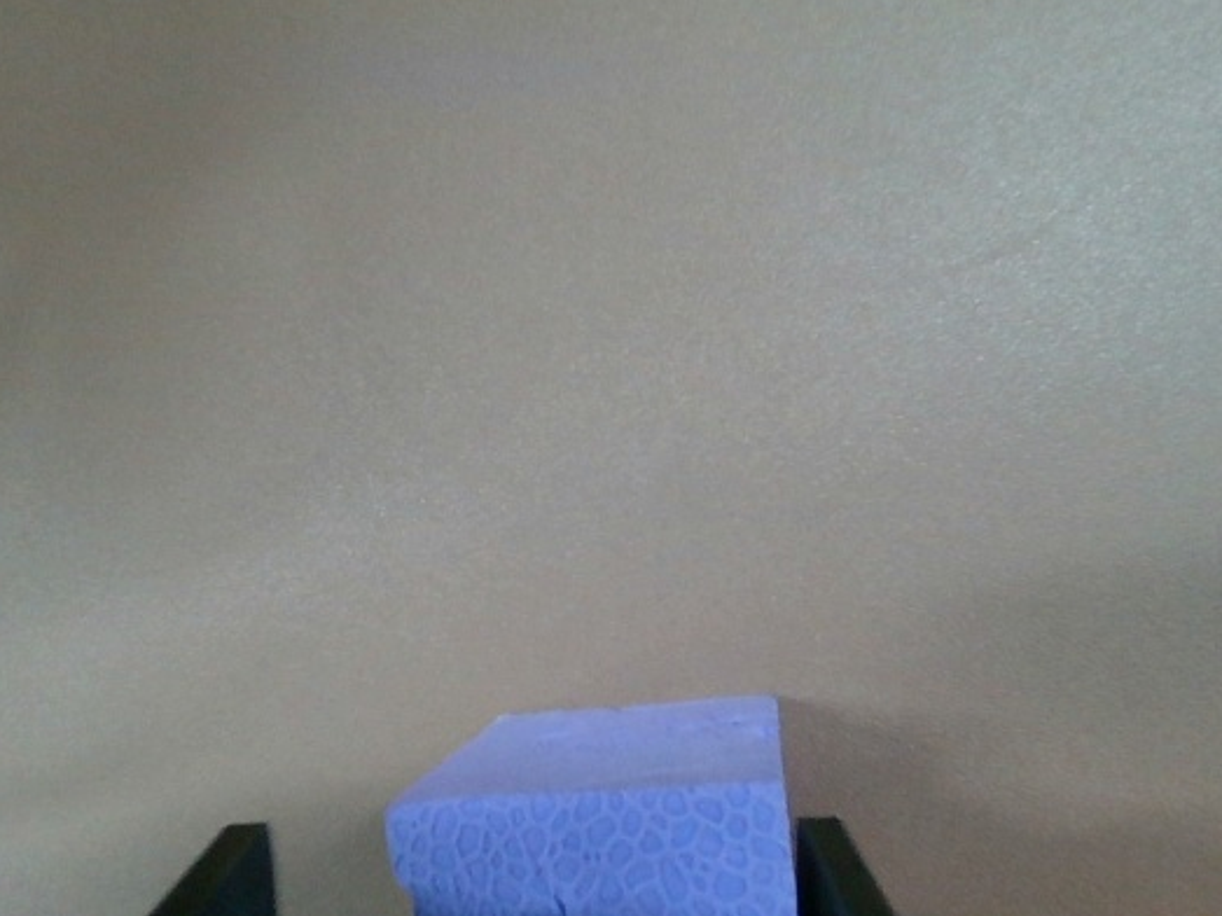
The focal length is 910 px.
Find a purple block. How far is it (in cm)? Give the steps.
Position in the image: (594, 863)
Endpoints: (416, 906), (791, 876)
Span in the image = sqrt((791 - 416)**2 + (906 - 876)**2) = 376 px
True span ~ 5.6 cm
Depth = focal length * true span / span in the image = 910 * 5.6 / 376 = 13.6 cm
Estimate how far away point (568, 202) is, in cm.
19.7
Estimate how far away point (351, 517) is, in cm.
20.5
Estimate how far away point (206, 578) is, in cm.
21.2
